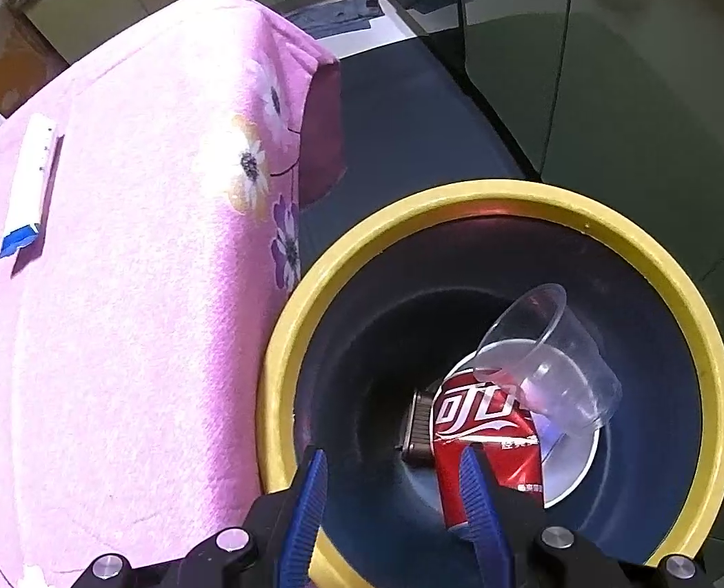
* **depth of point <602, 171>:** 23.4 inches
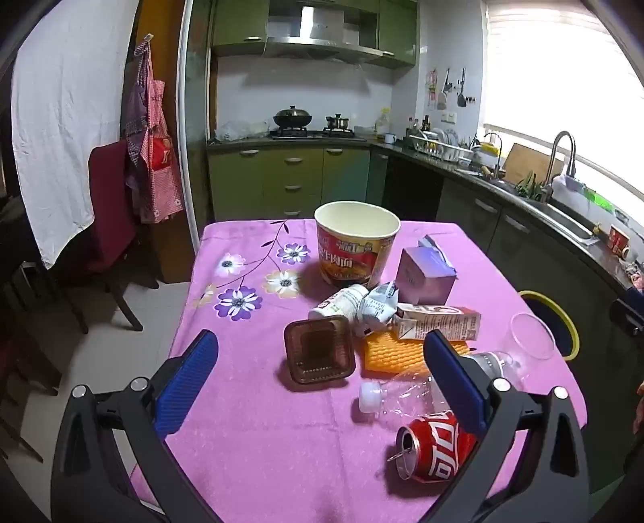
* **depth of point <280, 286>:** 15.5 inches
